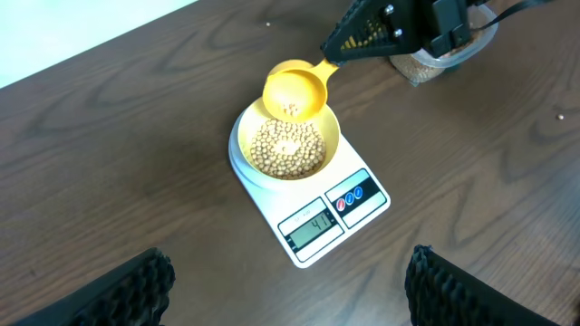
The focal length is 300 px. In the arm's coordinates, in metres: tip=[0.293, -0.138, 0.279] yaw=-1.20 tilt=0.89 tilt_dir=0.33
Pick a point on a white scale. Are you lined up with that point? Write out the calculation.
White scale: at (314, 215)
Going straight down, the gripper lands at: (280, 290)
Offset right in the picture ~ 0.040 m
Offset up in the picture ~ 0.087 m
Picture right, in the arm's axes = (cos(yaw), sin(yaw)) = (cos(-1.20), sin(-1.20)) = (0.362, -0.932)
Picture up, in the arm's axes = (-sin(yaw), cos(yaw)) = (0.932, 0.362)
Move = offset right * picture right + offset up * picture up = 0.040 * (0.362, -0.932) + 0.087 * (0.932, 0.362) = (0.096, -0.006) m
Goal = tip + move = (0.293, -0.138) + (0.096, -0.006) = (0.389, -0.144) m
Distance to move = sqrt(0.096**2 + (-0.006)**2) = 0.096 m
Lined up (within 0.02 m)? 0.096 >= 0.02, so no
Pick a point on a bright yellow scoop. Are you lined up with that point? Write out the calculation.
Bright yellow scoop: at (294, 89)
Going straight down, the gripper lands at: (280, 290)
Offset right in the picture ~ 0.009 m
Offset up in the picture ~ 0.185 m
Picture right, in the arm's axes = (cos(yaw), sin(yaw)) = (cos(-1.20), sin(-1.20)) = (0.362, -0.932)
Picture up, in the arm's axes = (-sin(yaw), cos(yaw)) = (0.932, 0.362)
Move = offset right * picture right + offset up * picture up = 0.009 * (0.362, -0.932) + 0.185 * (0.932, 0.362) = (0.176, 0.059) m
Goal = tip + move = (0.293, -0.138) + (0.176, 0.059) = (0.469, -0.079) m
Distance to move = sqrt(0.176**2 + 0.059**2) = 0.186 m
Lined up (within 0.02 m)? 0.186 >= 0.02, so no
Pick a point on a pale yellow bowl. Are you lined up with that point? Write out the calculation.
Pale yellow bowl: at (256, 114)
Going straight down, the gripper lands at: (280, 290)
Offset right in the picture ~ -0.035 m
Offset up in the picture ~ 0.202 m
Picture right, in the arm's axes = (cos(yaw), sin(yaw)) = (cos(-1.20), sin(-1.20)) = (0.362, -0.932)
Picture up, in the arm's axes = (-sin(yaw), cos(yaw)) = (0.932, 0.362)
Move = offset right * picture right + offset up * picture up = -0.035 * (0.362, -0.932) + 0.202 * (0.932, 0.362) = (0.176, 0.106) m
Goal = tip + move = (0.293, -0.138) + (0.176, 0.106) = (0.469, -0.032) m
Distance to move = sqrt(0.176**2 + 0.106**2) = 0.205 m
Lined up (within 0.02 m)? 0.205 >= 0.02, so no
